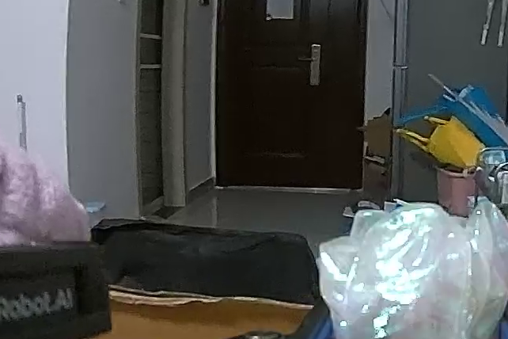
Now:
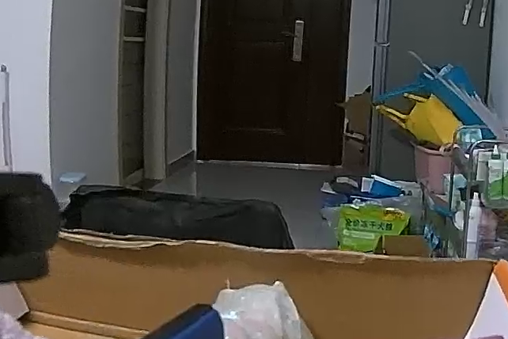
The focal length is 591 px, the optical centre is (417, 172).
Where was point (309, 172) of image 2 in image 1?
[330, 196]
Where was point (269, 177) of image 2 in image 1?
[290, 202]
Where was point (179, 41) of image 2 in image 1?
[195, 68]
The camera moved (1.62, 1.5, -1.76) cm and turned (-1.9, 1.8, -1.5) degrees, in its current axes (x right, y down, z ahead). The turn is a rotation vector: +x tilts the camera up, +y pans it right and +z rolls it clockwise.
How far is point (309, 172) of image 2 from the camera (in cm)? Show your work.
In image 1: (330, 196)
Lens distortion: small
Corrected for the turn = (330, 196) rotated by (1.9, -1.8, 1.5) degrees = (311, 174)
Shift in x = 311 − 309 = 2 px, too small to triangulate
Estimated depth ≈ 438.1 cm
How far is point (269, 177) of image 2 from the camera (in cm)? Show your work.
In image 1: (290, 202)
Lens distortion: small
Corrected for the turn = (290, 202) rotated by (1.9, -1.8, 1.5) degrees = (270, 179)
Shift in y = 179 − 177 = 2 px, too small to triangulate
Estimated depth ≈ 414.2 cm
